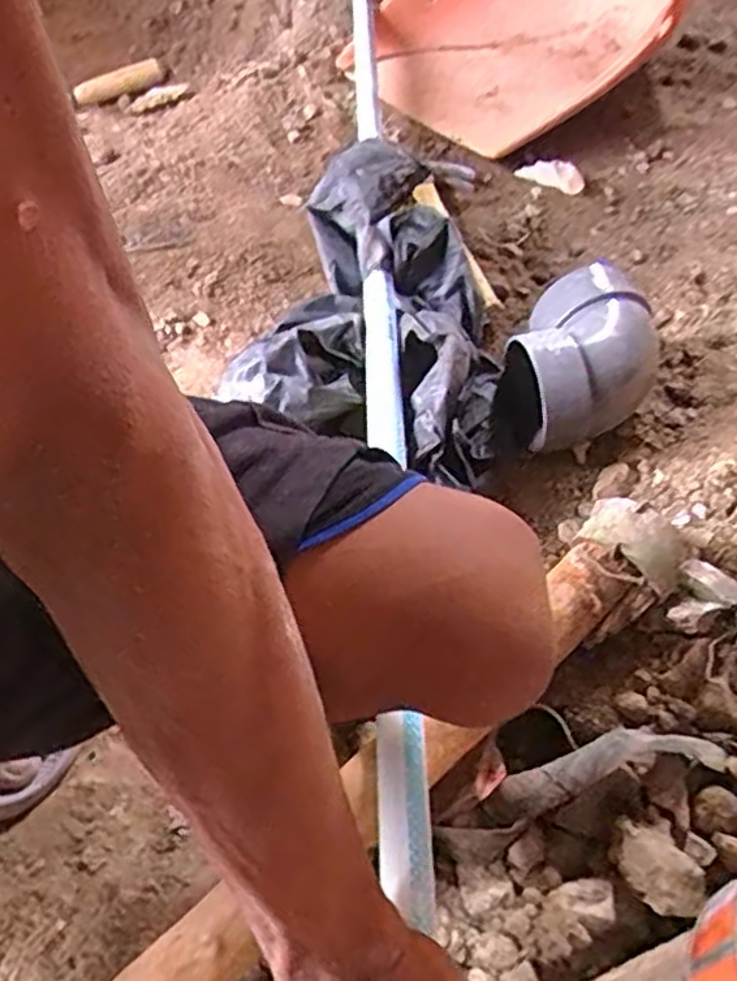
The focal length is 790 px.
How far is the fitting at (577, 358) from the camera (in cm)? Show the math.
Endpoints: (576, 269), (576, 446)
True span: about 14.3 cm
Apparent span = 446 - 269 = 177 px
Distance = focal length * true span / apparent span = 790 * 14.3 / 177 = 63.8 cm
